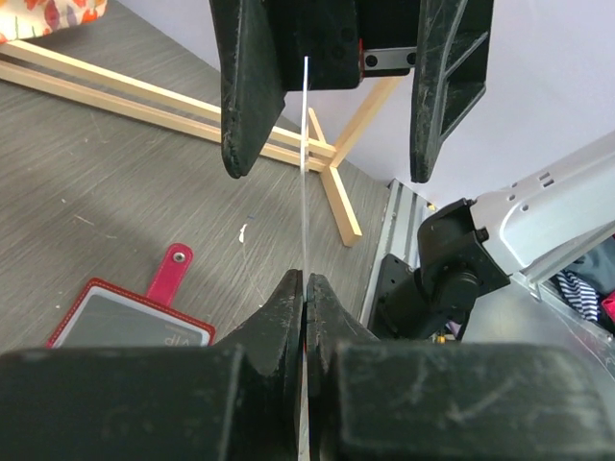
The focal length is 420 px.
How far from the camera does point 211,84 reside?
0.606 metres

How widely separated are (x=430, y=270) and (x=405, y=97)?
13.65 inches

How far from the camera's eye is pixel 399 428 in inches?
1.19

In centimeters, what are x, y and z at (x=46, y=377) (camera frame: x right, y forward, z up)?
(-2.1, 3.3, -1.2)

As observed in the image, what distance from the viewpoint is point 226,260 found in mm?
398

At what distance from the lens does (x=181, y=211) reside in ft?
1.344

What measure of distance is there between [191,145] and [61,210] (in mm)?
180

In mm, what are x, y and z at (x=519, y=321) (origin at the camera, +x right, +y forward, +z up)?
(310, 600, -133)

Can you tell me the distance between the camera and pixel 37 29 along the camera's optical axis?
0.409 metres

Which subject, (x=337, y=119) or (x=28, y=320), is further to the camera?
(x=337, y=119)

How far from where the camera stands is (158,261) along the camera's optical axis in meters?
0.358

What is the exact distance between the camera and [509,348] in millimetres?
35

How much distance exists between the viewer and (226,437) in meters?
0.034

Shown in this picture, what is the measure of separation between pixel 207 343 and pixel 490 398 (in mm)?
309

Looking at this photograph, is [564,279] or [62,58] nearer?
[62,58]

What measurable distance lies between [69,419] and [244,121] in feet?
0.455

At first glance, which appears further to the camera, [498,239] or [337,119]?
[337,119]

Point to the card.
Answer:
[304, 173]
